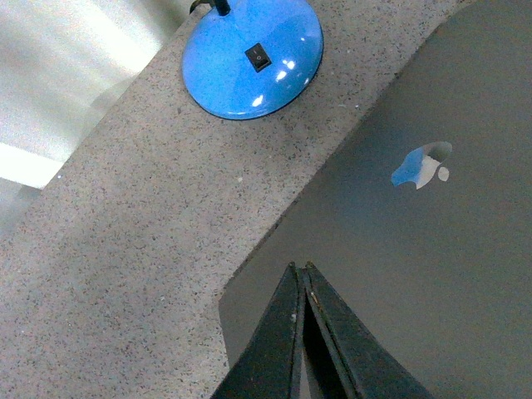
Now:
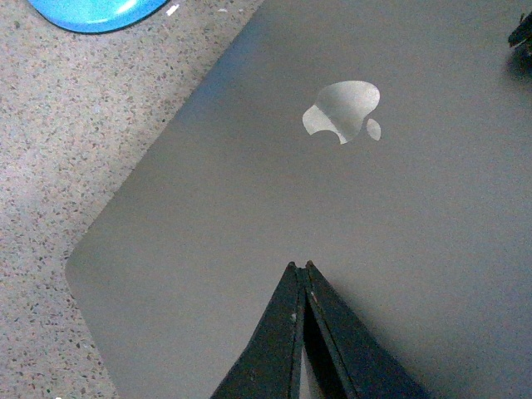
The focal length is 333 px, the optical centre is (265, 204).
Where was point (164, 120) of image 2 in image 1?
[294, 192]
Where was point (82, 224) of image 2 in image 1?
[228, 270]
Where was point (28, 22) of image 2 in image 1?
[187, 108]
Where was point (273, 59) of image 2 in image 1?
[385, 149]
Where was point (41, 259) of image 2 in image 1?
[196, 294]
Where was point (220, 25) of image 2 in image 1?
[339, 117]
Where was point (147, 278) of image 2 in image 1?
hidden
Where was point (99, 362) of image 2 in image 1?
hidden
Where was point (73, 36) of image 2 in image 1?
[221, 121]
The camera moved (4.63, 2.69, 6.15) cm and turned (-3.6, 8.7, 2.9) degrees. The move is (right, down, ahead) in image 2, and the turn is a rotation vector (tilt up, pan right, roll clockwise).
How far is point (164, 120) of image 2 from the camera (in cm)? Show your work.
In image 1: (294, 192)
Lens distortion: small
Corrected for the turn = (294, 192) rotated by (3.6, -8.7, -2.9) degrees = (242, 171)
Parallax in x = 242 − 164 = 78 px
Pixels from centre = 242 − 265 = -23 px
Depth = (focal length × move right − pixels from centre × move ahead) / parallax = (333 × 4.63 − (-23) × 6.15) / 78 = (1541.79 − (-141.45)) / 78 = 1683.24 / 78 = 21.6 cm
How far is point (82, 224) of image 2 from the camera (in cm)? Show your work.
In image 1: (228, 270)
Lens distortion: small
Corrected for the turn = (228, 270) rotated by (3.6, -8.7, -2.9) degrees = (179, 253)
Parallax in x = 179 − 82 = 97 px
Pixels from centre = 179 − 265 = -86 px
Depth = (focal length × move right − pixels from centre × move ahead) / parallax = (333 × 4.63 − (-86) × 6.15) / 97 = (1541.79 − (-528.9)) / 97 = 2070.69 / 97 = 21.3 cm
